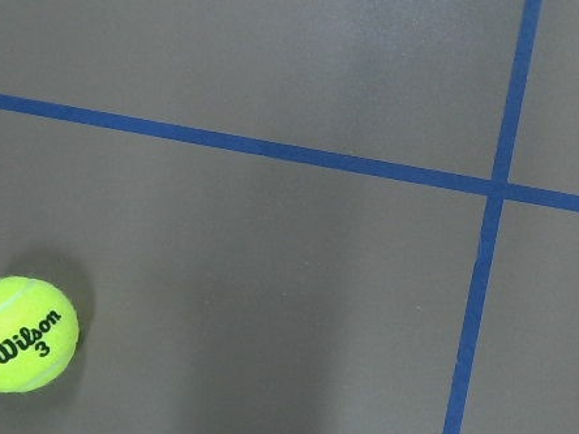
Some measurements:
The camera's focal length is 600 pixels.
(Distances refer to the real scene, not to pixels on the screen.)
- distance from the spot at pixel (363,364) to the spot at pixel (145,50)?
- 251mm
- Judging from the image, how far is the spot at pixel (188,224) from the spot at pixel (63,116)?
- 114mm
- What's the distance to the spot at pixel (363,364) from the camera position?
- 373mm
